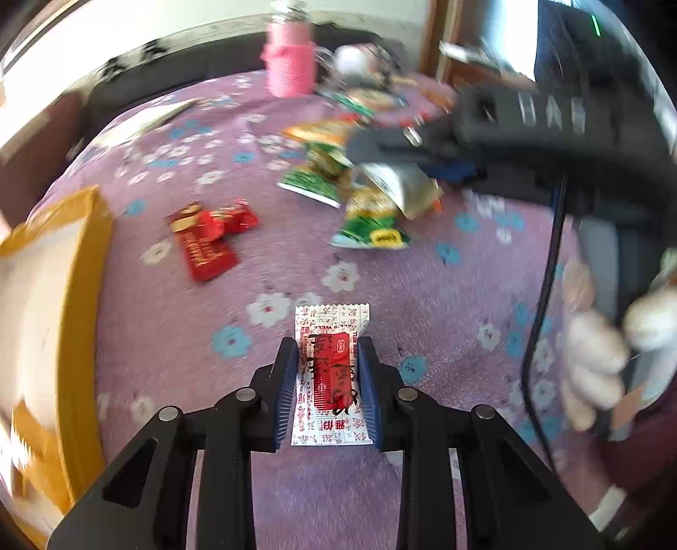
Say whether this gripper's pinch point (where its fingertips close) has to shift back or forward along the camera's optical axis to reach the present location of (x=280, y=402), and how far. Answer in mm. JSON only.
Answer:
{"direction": "back", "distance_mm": 52}

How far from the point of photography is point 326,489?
0.319 feet

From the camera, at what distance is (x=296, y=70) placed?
0.321 metres

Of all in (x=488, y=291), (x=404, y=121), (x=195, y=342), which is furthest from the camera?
(x=404, y=121)

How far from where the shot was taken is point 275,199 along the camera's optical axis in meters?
0.211

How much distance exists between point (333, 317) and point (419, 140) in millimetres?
91

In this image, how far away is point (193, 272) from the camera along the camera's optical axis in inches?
6.36

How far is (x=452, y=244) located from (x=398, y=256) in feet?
0.171

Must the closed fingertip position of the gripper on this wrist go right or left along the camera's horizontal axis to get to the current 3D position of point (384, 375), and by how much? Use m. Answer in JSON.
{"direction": "right", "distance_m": 0.022}

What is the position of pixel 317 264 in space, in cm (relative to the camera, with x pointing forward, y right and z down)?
(17.5, -0.5, -0.9)

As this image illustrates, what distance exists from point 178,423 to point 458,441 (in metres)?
0.086

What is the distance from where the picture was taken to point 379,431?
0.067 m

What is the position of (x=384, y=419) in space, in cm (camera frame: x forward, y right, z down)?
(7.0, 1.8, 4.4)

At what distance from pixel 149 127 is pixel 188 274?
0.347 meters

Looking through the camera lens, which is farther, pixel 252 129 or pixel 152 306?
pixel 252 129

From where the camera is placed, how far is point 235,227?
0.181m

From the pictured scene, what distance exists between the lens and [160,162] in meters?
0.252

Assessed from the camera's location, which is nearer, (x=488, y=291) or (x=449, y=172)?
(x=449, y=172)

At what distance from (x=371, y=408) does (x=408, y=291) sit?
0.102 meters

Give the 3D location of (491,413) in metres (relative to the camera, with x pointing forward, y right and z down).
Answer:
(0.062, 0.052, 0.043)

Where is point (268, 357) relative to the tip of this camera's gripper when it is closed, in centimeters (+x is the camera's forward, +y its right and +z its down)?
(0.7, -3.2, 1.0)

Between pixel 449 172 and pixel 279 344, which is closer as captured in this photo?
pixel 449 172

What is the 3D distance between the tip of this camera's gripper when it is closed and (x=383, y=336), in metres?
0.038

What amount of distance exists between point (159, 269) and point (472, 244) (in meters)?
0.250

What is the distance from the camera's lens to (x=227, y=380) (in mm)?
128

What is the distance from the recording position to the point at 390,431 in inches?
2.61

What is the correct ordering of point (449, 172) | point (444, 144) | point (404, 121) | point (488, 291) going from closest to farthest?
point (444, 144), point (449, 172), point (488, 291), point (404, 121)
